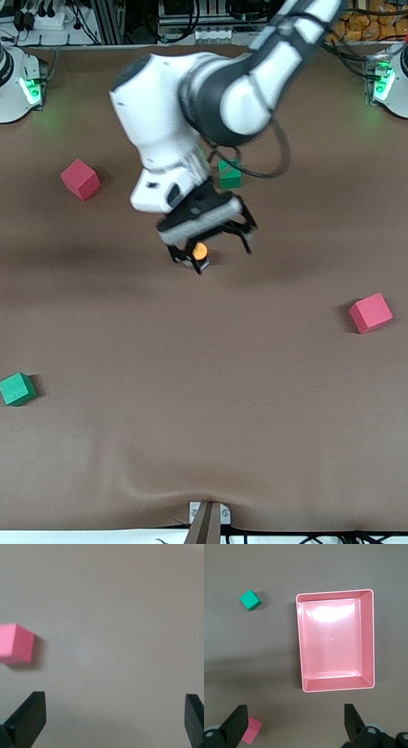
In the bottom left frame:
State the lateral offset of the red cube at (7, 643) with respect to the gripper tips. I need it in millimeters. 206 millimeters to the left, roughly.
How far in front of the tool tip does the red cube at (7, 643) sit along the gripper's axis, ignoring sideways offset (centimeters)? Roughly 25.0 centimeters ahead of the tips.
